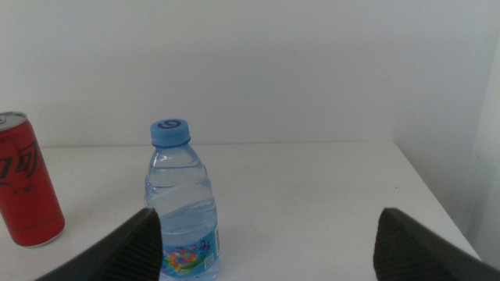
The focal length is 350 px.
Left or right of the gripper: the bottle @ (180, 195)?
left
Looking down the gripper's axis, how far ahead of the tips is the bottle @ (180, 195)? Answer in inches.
~6.8 inches
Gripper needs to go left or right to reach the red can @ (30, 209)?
left
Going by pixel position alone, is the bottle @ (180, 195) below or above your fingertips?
above
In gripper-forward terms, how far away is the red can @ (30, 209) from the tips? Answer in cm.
~24.1 centimeters
